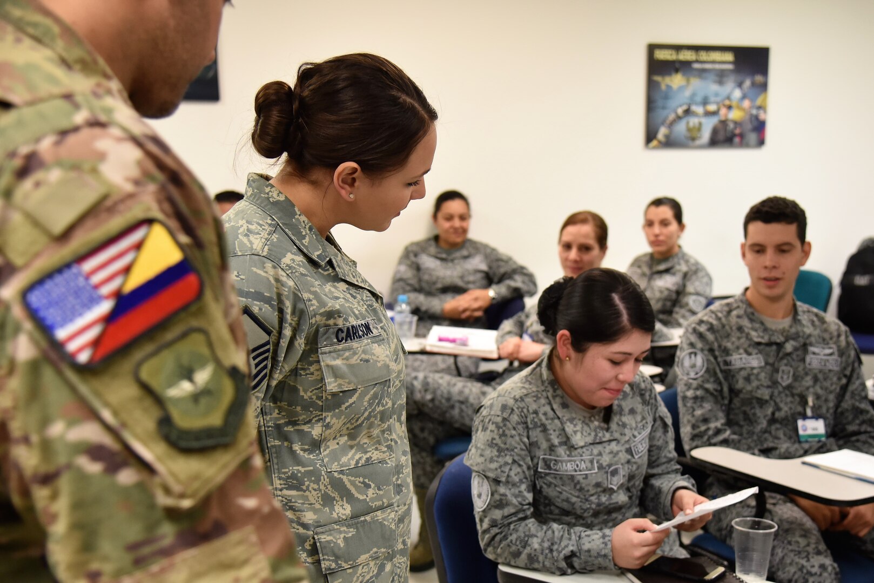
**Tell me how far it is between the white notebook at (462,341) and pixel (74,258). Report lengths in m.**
2.434 meters.

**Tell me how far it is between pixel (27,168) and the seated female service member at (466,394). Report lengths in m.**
2.283 meters.

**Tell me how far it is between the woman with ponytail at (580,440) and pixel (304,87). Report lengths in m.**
0.910 meters.

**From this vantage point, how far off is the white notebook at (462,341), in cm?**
341.9 centimeters.

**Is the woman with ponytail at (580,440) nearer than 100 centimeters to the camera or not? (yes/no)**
No.

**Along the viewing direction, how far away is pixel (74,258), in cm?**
103.3 centimeters.

